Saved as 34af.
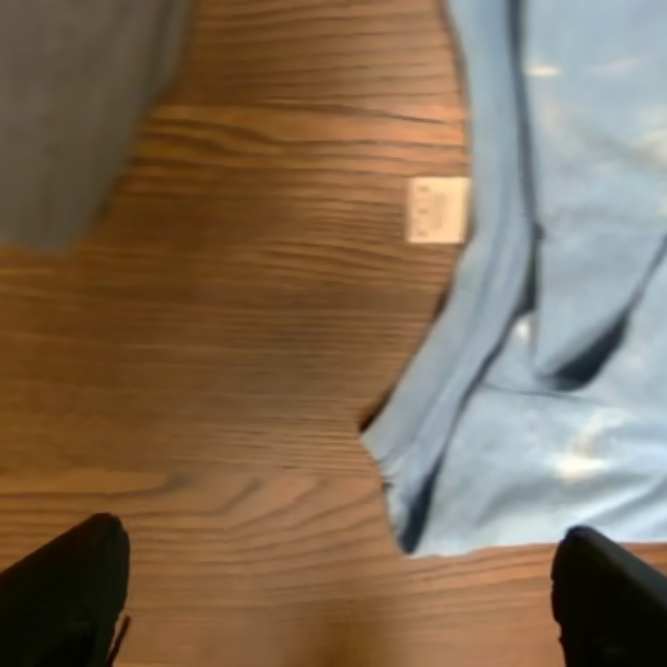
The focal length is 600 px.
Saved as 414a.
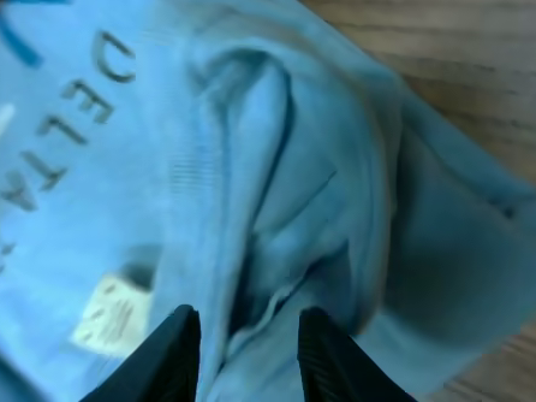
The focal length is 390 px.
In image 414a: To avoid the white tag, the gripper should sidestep right.
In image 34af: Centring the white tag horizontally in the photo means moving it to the left.
